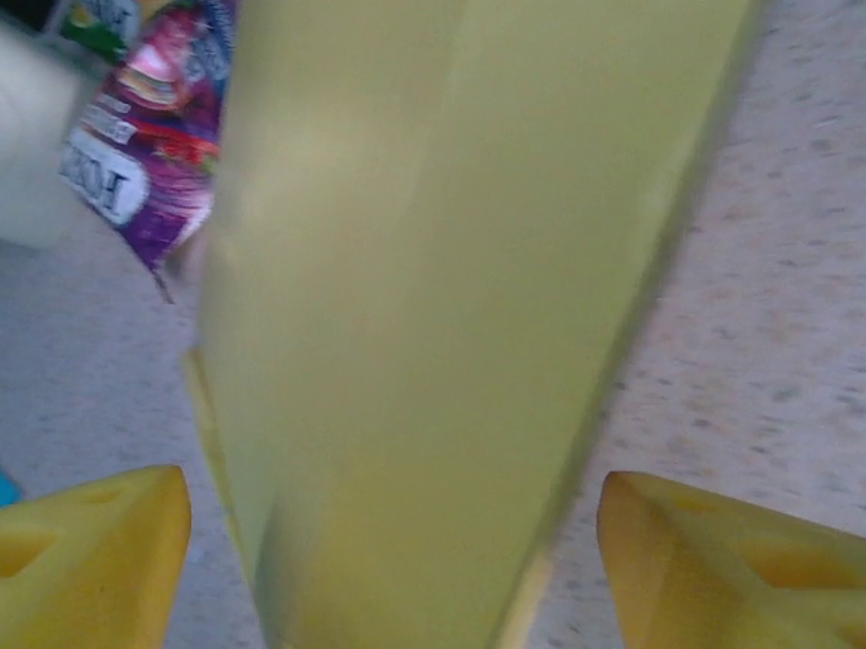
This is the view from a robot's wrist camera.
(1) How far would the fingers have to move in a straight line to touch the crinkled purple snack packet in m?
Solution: About 0.240 meters
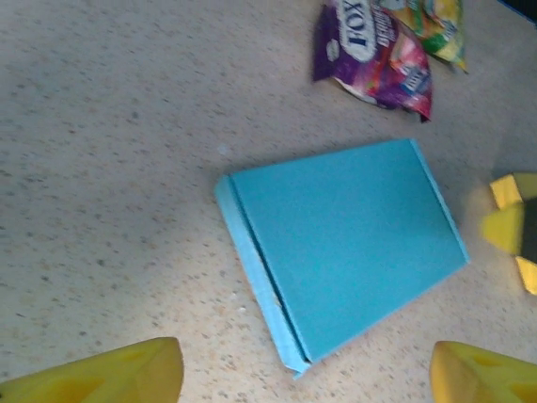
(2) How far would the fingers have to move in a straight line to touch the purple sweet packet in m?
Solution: About 0.320 meters
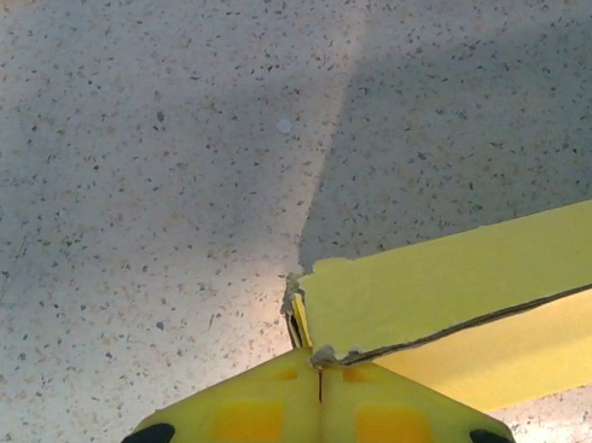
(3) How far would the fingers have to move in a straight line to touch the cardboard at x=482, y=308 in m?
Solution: About 0.034 meters
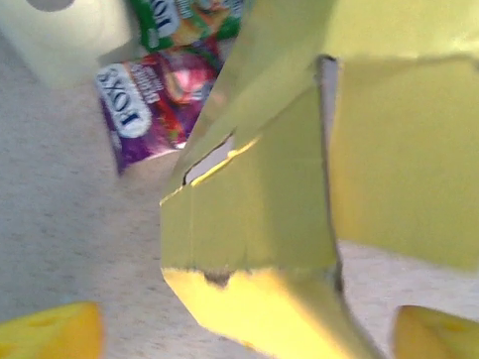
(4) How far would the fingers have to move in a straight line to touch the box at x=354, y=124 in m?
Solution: About 0.058 meters
